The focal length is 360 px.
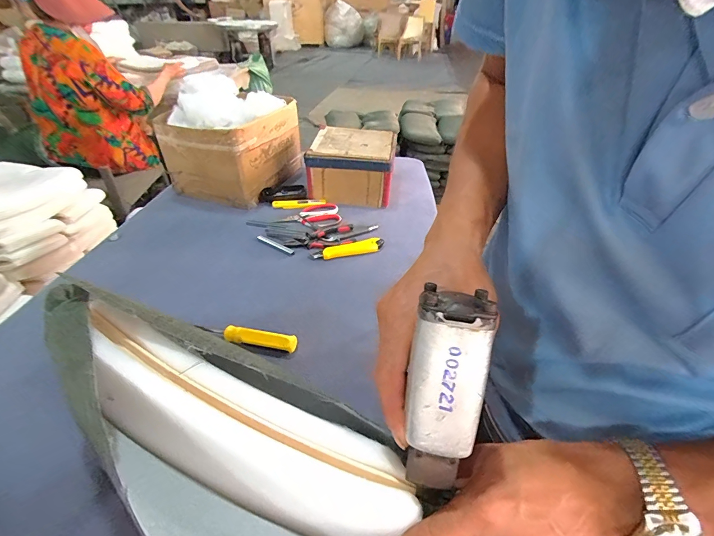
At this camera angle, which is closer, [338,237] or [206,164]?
[338,237]

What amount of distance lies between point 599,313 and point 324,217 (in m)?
0.68

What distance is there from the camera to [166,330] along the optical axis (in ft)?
0.96

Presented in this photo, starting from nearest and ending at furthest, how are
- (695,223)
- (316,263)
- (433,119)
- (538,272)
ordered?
(695,223)
(538,272)
(316,263)
(433,119)

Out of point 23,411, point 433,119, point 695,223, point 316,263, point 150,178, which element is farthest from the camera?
point 433,119

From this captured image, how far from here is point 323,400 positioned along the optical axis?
0.28 metres

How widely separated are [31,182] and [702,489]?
5.492 feet

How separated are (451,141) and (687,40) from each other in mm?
2198

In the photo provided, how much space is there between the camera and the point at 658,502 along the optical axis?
7.86 inches

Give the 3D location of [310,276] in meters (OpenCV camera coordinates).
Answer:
(-0.090, 0.017, 0.689)

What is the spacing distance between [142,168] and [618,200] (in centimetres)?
222.1

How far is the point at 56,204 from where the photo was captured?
1218 mm

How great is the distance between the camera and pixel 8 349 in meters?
0.57

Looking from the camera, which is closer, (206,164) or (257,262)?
(257,262)

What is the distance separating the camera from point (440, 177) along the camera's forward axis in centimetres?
212.1

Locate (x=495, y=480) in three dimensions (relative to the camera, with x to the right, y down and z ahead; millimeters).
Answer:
(84, 129, 215)

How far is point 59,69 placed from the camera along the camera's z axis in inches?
59.73

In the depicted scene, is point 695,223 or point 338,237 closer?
point 695,223

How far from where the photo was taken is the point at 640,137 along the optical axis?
0.556 feet

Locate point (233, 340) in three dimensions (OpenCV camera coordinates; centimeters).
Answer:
(-19.3, 11.3, 55.5)

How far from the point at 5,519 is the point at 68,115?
1976mm

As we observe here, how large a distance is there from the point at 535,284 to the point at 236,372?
0.792ft

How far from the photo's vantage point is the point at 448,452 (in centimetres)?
20.0
